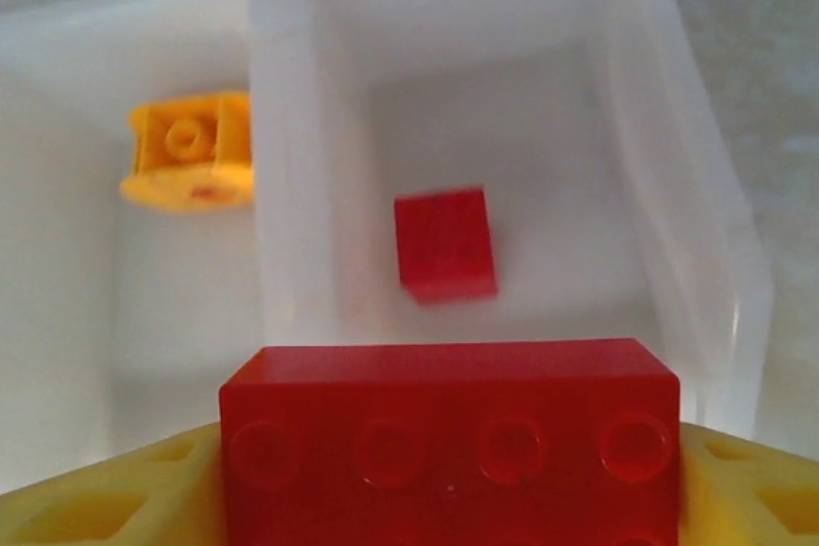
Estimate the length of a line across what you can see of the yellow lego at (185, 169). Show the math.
Real size ~ 4.7 cm
Edges: (181, 98), (188, 210)
Size in the image = sqrt((188 - 181)**2 + (210 - 98)**2) = 112 px
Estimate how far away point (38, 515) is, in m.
0.069
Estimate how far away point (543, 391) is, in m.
0.079
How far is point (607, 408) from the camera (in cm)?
7.8
